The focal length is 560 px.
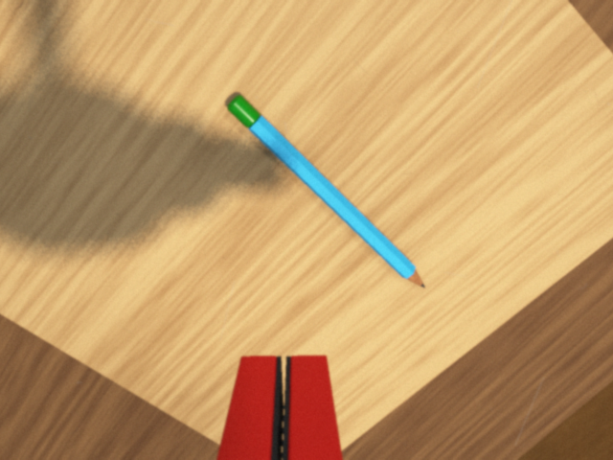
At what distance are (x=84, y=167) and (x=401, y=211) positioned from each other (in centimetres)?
14.0

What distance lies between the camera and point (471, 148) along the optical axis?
0.236 m

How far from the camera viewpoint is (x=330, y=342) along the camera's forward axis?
0.282 metres

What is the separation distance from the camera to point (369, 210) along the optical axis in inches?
9.81

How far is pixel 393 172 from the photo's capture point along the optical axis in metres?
0.241

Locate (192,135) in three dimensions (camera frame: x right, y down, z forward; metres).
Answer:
(-0.048, -0.040, 0.233)

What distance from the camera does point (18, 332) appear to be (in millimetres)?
281

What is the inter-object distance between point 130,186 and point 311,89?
0.090 m

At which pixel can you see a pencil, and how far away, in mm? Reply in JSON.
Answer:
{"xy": [322, 187], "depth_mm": 236}

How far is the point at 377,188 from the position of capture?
0.244m

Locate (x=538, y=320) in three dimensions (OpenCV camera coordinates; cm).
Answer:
(11.7, 4.6, 27.9)

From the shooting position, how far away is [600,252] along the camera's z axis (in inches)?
10.31

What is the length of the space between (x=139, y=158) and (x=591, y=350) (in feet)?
0.800

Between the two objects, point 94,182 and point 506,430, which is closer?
point 94,182

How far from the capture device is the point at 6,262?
0.260 meters

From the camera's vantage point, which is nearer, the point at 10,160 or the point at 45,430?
the point at 10,160

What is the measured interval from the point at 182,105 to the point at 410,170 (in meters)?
0.100

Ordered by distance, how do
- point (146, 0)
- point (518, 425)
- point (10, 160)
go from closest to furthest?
1. point (146, 0)
2. point (10, 160)
3. point (518, 425)
